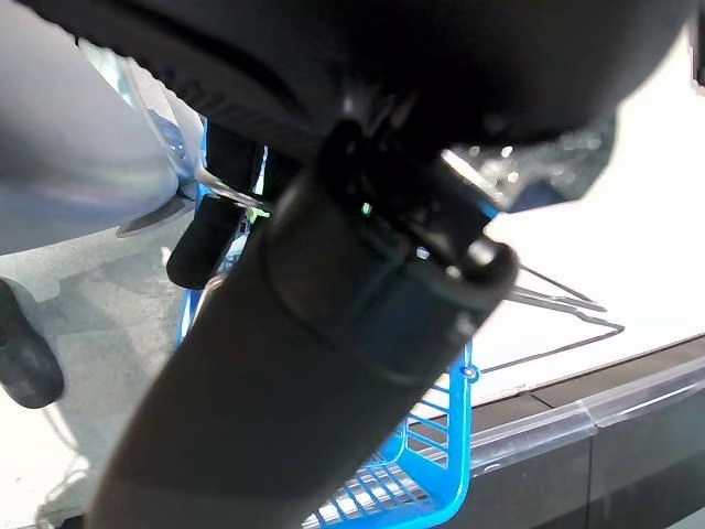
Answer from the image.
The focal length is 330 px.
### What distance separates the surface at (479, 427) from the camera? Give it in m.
About 0.535 m

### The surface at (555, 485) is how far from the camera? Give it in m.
About 0.501 m

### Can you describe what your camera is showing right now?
A thick black tube-like part blocks much of my view, with a bright blue plastic basket behind it, a pale surface to the right, and a grey floor with a dark shoe on the left.

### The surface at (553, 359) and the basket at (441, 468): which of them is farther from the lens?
The surface at (553, 359)

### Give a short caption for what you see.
Blue basket behind a black cylindrical part

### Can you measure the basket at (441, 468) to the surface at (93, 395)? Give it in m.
About 0.450 m

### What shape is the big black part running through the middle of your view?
Roughly cylindrical, like a tube

